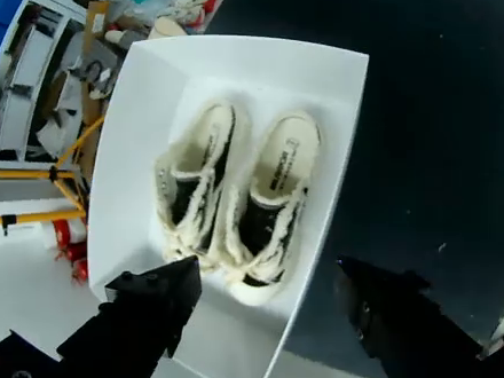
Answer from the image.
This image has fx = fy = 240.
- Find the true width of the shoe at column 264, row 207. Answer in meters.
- 0.081 m
